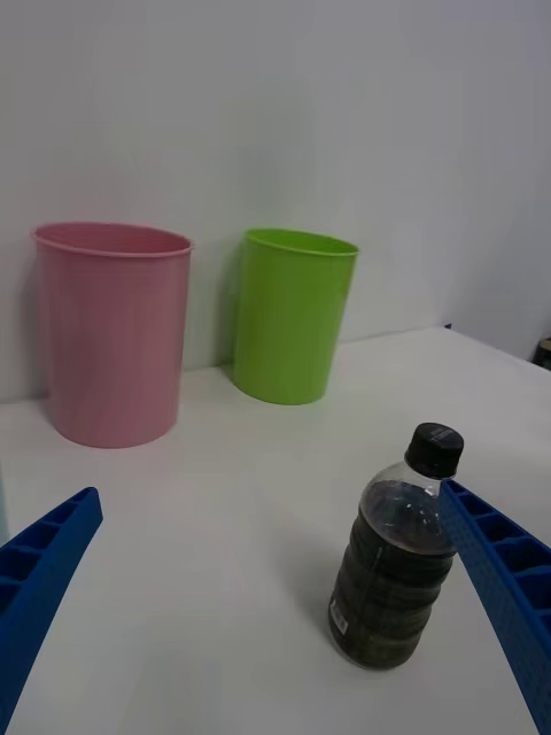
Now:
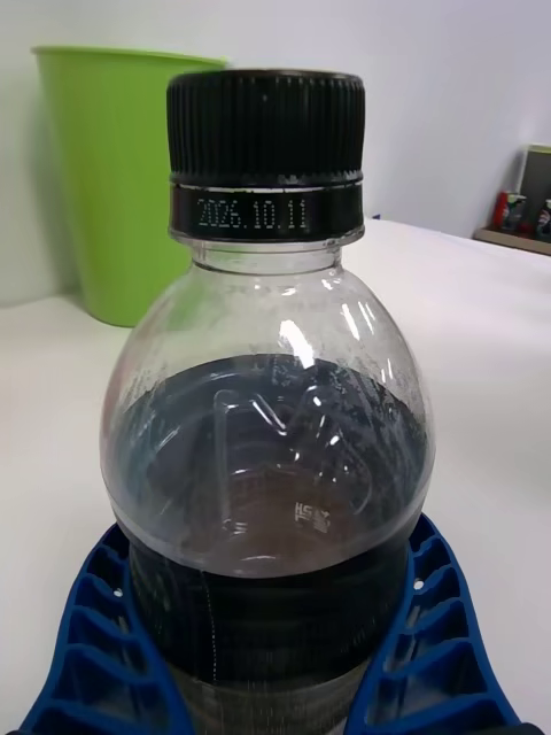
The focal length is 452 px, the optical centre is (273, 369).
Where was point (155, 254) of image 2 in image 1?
[291, 358]
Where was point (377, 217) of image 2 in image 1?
[448, 326]
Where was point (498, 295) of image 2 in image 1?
[531, 417]
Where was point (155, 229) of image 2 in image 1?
[295, 343]
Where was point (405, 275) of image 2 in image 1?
[461, 387]
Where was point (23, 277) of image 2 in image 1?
[197, 353]
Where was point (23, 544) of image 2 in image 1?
[222, 522]
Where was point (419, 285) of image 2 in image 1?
[470, 398]
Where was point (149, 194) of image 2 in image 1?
[297, 324]
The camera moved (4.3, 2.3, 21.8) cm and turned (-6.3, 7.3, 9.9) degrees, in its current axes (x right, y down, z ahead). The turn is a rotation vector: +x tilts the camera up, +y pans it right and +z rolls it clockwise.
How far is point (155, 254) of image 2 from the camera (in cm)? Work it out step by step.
In image 1: (291, 358)
Lens distortion: small
Corrected for the turn = (291, 358) rotated by (6.3, -7.3, -9.9) degrees = (227, 310)
Parallax in x = 227 − 155 = 72 px
Pixels from centre = 227 − 273 = -46 px
Depth = (focal length × move right − pixels from centre × move ahead) ÷ parallax = (452 × 4.3 − (-46) × 21.8) ÷ 72 = (1943.6 − (-1002.8)) ÷ 72 = 2946.4 ÷ 72 = 40.9 cm
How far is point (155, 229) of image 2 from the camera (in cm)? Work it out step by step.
In image 1: (295, 343)
Lens distortion: small
Corrected for the turn = (295, 343) rotated by (6.3, -7.3, -9.9) degrees = (228, 294)
Parallax in x = 228 − 155 = 73 px
Pixels from centre = 228 − 273 = -45 px
Depth = (focal length × move right − pixels from centre × move ahead) ÷ parallax = (452 × 4.3 − (-45) × 21.8) ÷ 73 = (1943.6 − (-981)) ÷ 73 = 2924.6 ÷ 73 = 40.1 cm
